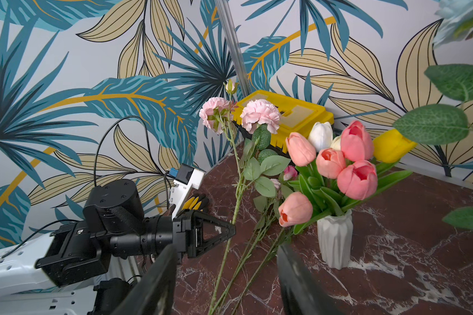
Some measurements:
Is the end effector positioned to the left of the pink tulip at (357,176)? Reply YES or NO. YES
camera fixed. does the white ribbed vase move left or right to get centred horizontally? left
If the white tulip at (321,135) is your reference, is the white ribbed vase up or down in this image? down
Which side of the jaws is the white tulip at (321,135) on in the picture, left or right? right
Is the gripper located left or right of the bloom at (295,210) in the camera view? left
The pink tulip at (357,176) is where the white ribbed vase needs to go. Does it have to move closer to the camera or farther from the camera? closer
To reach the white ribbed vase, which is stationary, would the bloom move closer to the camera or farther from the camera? farther
